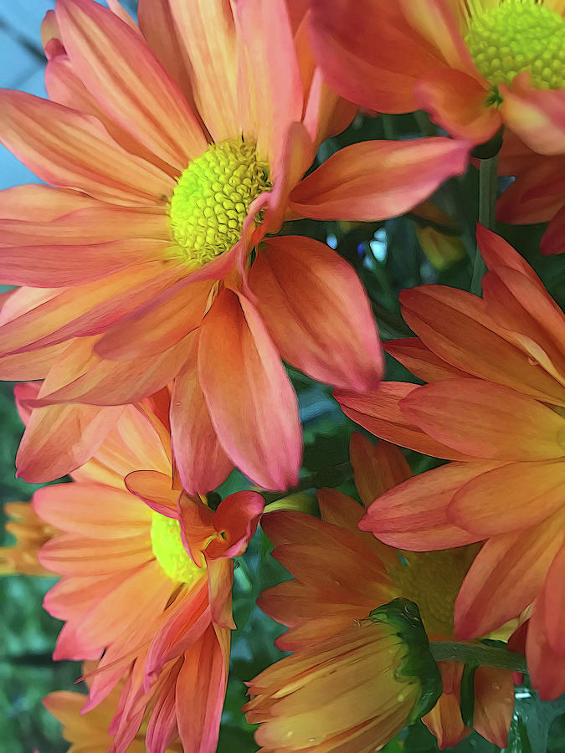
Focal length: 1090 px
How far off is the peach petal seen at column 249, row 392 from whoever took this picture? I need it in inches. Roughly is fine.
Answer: The camera is 6 in from the peach petal seen at column 249, row 392.
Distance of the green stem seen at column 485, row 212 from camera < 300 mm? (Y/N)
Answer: Y
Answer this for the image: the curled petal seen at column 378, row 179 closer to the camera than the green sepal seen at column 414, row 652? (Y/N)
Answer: Y
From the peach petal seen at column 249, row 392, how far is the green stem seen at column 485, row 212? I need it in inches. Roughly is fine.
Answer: Roughly 2 in in a straight line.
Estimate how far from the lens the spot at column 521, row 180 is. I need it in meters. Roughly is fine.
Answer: 0.17 m from the camera.
